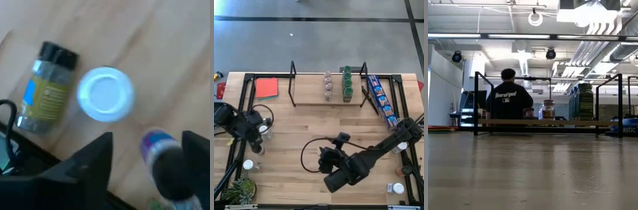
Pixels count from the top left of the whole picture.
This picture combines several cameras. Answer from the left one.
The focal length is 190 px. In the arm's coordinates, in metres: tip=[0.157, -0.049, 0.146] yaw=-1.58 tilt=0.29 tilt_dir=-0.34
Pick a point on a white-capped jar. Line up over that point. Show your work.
White-capped jar: pixel (106, 93)
Where the gripper would land: (124, 112)
Gap right in the picture ≈ -0.023 m
Gap up in the picture ≈ 0.027 m
Picture right, in the arm's axes = (cos(yaw), sin(yaw)) = (cos(-1.58), sin(-1.58)) = (-0.009, -1.000)
Picture up, in the arm's axes = (-sin(yaw), cos(yaw)) = (1.000, -0.009)
Move = gap right · picture right + gap up · picture up = -0.023 · (-0.009, -1.000) + 0.027 · (1.000, -0.009) = (0.027, 0.023) m
New position = tip + move = (0.157, -0.049) + (0.027, 0.023) = (0.184, -0.026) m
Distance to move = √(0.027² + 0.023²) = 0.035 m
Lined up before the move (within 0.02 m)? 0.035 ≥ 0.02, so no
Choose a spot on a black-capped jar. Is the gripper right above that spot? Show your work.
Black-capped jar: pixel (48, 87)
Where the gripper would land: (124, 112)
Gap right in the picture ≈ -0.090 m
Gap up in the picture ≈ 0.034 m
Picture right, in the arm's axes = (cos(yaw), sin(yaw)) = (cos(-1.58), sin(-1.58)) = (-0.009, -1.000)
Picture up, in the arm's axes = (-sin(yaw), cos(yaw)) = (1.000, -0.009)
Move = gap right · picture right + gap up · picture up = -0.090 · (-0.009, -1.000) + 0.034 · (1.000, -0.009) = (0.035, 0.090) m
New position = tip + move = (0.157, -0.049) + (0.035, 0.090) = (0.192, 0.041) m
Distance to move = √(0.035² + 0.090²) = 0.097 m
Lined up (within 0.02 m)? 0.097 ≥ 0.02, so no
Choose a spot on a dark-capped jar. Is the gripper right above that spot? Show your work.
Dark-capped jar: pixel (164, 166)
Where the gripper would land: (124, 112)
Gap right in the picture ≈ 0.029 m
Gap up in the picture ≈ -0.040 m
Picture right, in the arm's axes = (cos(yaw), sin(yaw)) = (cos(-1.58), sin(-1.58)) = (-0.009, -1.000)
Picture up, in the arm's axes = (-sin(yaw), cos(yaw)) = (1.000, -0.009)
Move = gap right · picture right + gap up · picture up = 0.029 · (-0.009, -1.000) + (-0.040) · (1.000, -0.009) = (-0.040, -0.029) m
New position = tip + move = (0.157, -0.049) + (-0.040, -0.029) = (0.117, -0.078) m
Distance to move = √((-0.040)² + (-0.029)²) = 0.049 m
Lined up (within 0.02 m)? 0.049 ≥ 0.02, so no
